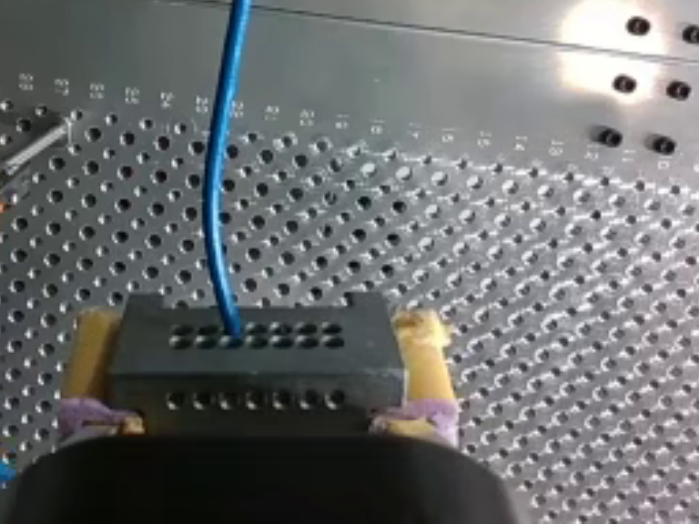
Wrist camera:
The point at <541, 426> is 0.0 in above the table.
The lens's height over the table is 18.1 in.
